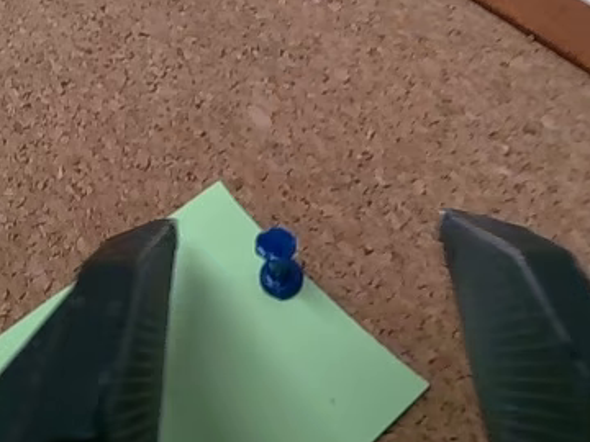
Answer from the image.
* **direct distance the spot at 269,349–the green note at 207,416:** 1.4 cm
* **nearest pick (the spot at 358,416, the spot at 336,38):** the spot at 358,416
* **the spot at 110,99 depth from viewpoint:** 13.2 cm
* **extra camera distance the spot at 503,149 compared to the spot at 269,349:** 2.4 cm
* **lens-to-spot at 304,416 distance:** 10.0 cm
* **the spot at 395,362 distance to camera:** 10.6 cm
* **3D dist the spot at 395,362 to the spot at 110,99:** 7.7 cm
